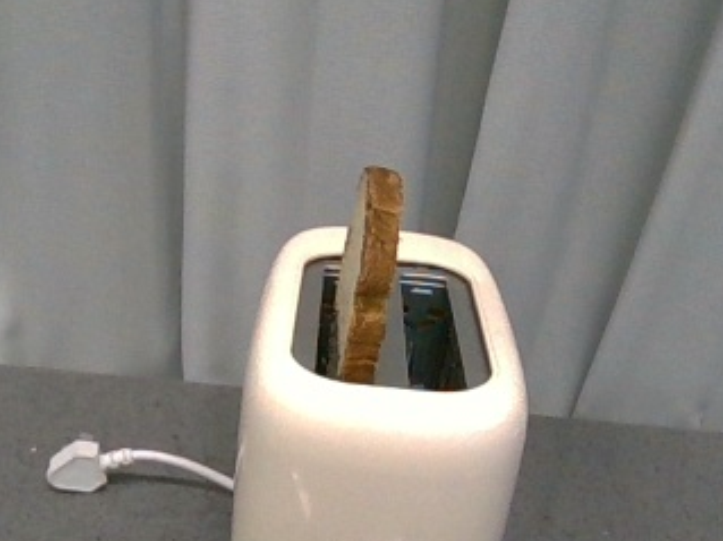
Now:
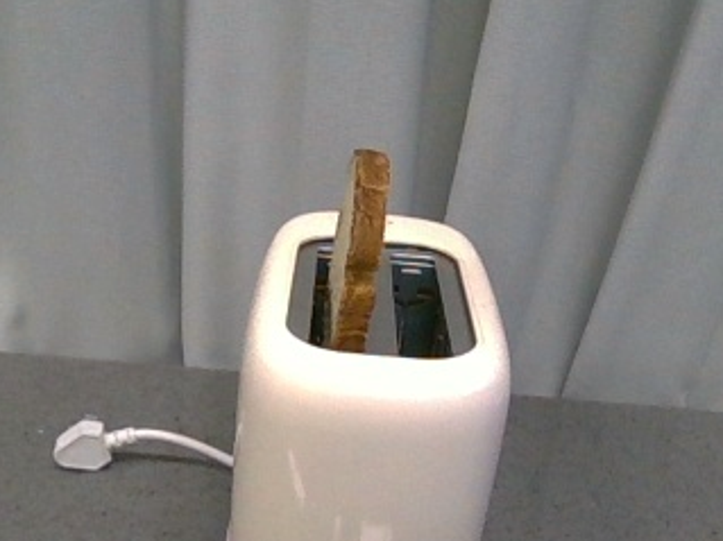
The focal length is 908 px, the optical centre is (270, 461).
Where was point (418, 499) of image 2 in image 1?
[428, 537]
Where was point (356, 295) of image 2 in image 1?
[366, 323]
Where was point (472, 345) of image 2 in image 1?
[487, 375]
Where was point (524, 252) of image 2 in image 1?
[537, 268]
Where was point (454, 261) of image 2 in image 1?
[467, 282]
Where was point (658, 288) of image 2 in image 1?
[675, 307]
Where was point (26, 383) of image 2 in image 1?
[19, 397]
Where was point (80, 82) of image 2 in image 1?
[78, 88]
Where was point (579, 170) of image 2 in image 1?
[594, 185]
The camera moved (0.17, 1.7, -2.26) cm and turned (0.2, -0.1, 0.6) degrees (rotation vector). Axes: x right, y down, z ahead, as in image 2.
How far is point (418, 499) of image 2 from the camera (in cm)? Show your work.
Same point in image 1: (428, 537)
Lens distortion: small
With the camera's turn undone = (428, 537) rotated by (-0.2, 0.1, -0.6) degrees = (430, 539)
Disparity in y = 539 − 499 = 40 px
Pixels from centre = 539 − 461 = 78 px
Depth = (focal length × move down − pixels from centre × move ahead) / disparity = (908 × 1.7 − 78 × (-2.26)) / 40 = (1543.6 − (-176.28)) / 40 = 1719.88 / 40 = 43.0 cm
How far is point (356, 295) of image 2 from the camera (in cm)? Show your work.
Same point in image 1: (366, 323)
Lens distortion: small
With the camera's turn undone = (366, 323) rotated by (-0.2, 0.1, -0.6) degrees = (366, 325)
Disparity in y = 325 − 295 = 30 px
Pixels from centre = 325 − 461 = -136 px
Depth = (focal length × move down − pixels from centre × move ahead) / disparity = (908 × 1.7 − (-136) × (-2.26)) / 30 = (1543.6 − 307.36) / 30 = 1236.24 / 30 = 41.2 cm
